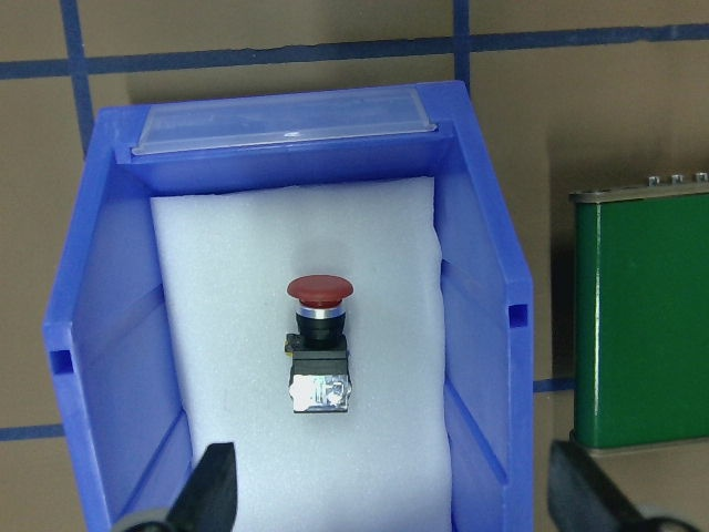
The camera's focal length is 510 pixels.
Input: Ignoring left-right and up-down, how far ahead of the fingers along the tool axis is the red-capped button?
Options: 132 mm | 76 mm | 228 mm
Output: 132 mm
Input: Would a move to the left bring the gripper in line with the red-capped button?
Options: No | Yes
Output: Yes
